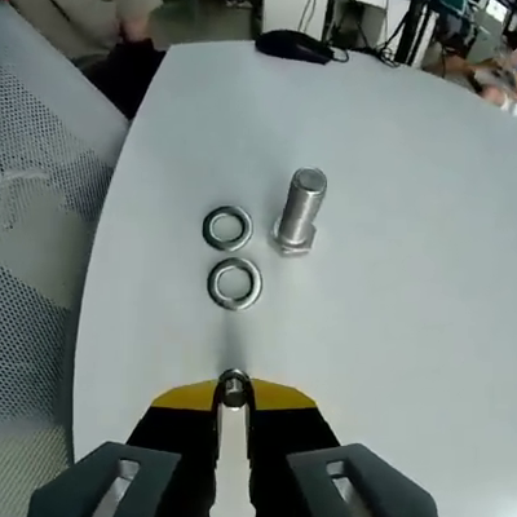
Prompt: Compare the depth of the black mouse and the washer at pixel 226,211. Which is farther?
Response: The black mouse

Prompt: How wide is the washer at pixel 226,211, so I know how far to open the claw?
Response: Roughly 35 millimeters

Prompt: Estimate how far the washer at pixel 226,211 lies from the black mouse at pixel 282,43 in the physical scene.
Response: Roughly 286 millimeters

